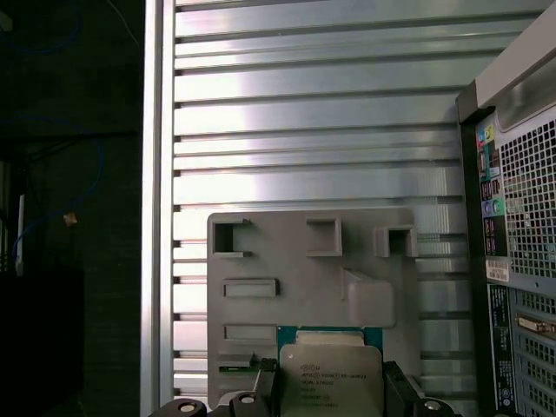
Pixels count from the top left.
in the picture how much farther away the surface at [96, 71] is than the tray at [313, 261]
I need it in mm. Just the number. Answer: 967
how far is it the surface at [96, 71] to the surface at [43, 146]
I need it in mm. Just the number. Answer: 358
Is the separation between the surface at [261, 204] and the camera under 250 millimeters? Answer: no
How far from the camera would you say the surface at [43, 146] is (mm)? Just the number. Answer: 1325
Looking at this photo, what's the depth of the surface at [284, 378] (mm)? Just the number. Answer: 141
